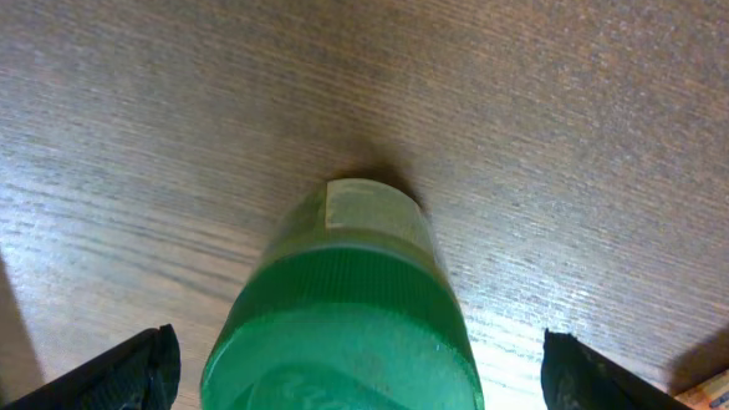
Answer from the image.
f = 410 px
Input: Looking at this photo, what's the depth of the spot at pixel column 195, row 166? In centimeters, please. Answer in a sentence.
Output: The image puts the spot at pixel column 195, row 166 at a depth of 15.8cm.
Input: Depth reading at the spot at pixel column 582, row 244? In centimeters, please. Answer in a sentence.
Output: The camera sees the spot at pixel column 582, row 244 at a depth of 16.7cm.
Input: distance from the spot at pixel column 523, row 29 to the spot at pixel column 195, row 166? In centimeters, please. Answer in a sentence.
Output: The distance from the spot at pixel column 523, row 29 to the spot at pixel column 195, row 166 is 13.0cm.
Input: From the camera, how far is the spot at pixel column 621, row 123? In centimeters, please. Answer in a sentence.
Output: In camera coordinates, the spot at pixel column 621, row 123 has a depth of 15.0cm.
Input: The spot at pixel column 49, row 13 is how far from the spot at pixel column 555, row 161? In centimeters, please. Answer in a sentence.
Output: Measured point to point, the spot at pixel column 555, row 161 and the spot at pixel column 49, row 13 are 19.2cm apart.
Input: Along the viewing direction, how far away is the spot at pixel column 555, row 161? In centimeters, please. Answer in a sentence.
Output: Measured from the camera, the spot at pixel column 555, row 161 is 15.5cm away.
